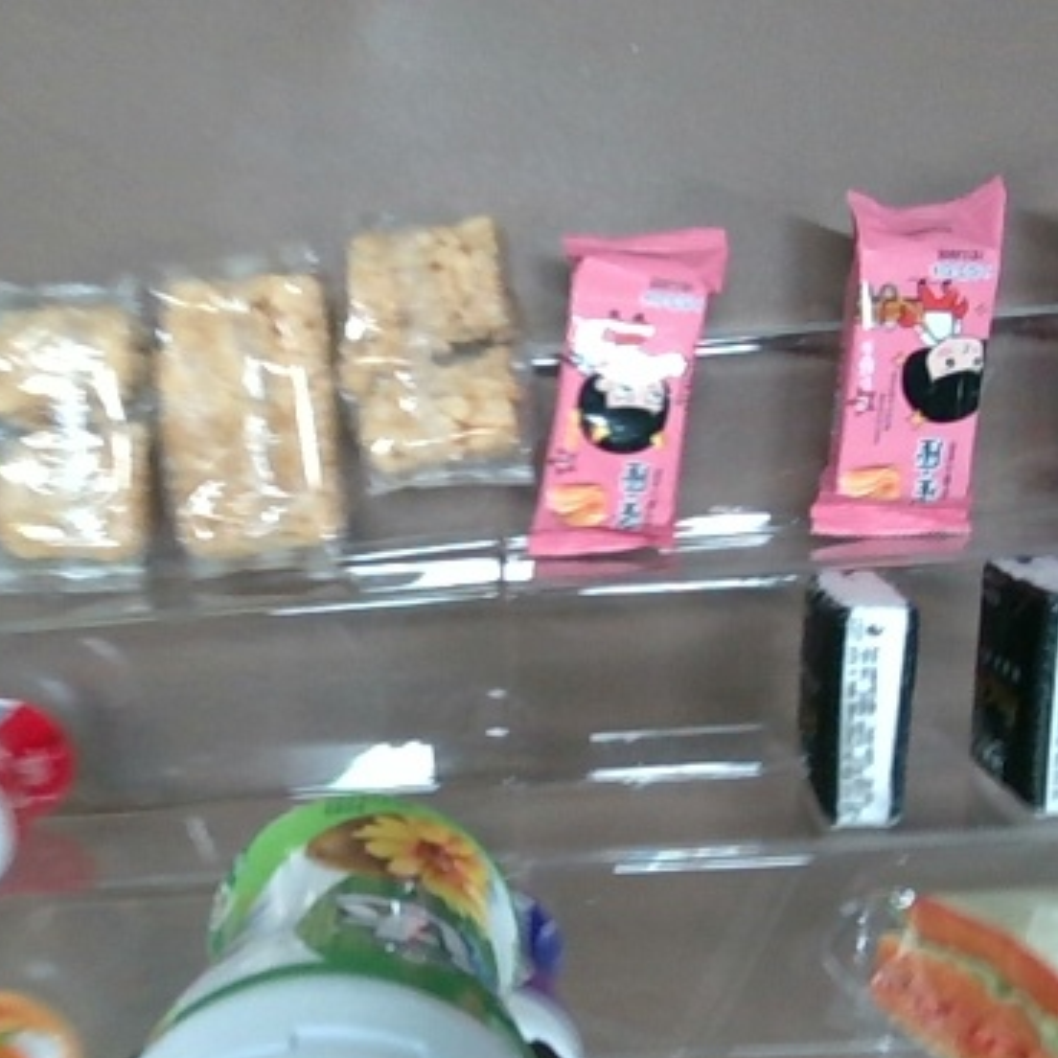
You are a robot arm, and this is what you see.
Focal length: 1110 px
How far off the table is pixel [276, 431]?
0.046 meters

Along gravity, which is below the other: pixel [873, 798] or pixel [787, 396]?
pixel [787, 396]

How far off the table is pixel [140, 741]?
0.000 meters

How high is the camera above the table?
0.481 meters

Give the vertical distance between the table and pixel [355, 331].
0.032 meters

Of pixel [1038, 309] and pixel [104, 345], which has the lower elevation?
pixel [1038, 309]

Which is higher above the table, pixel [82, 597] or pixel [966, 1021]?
pixel [966, 1021]

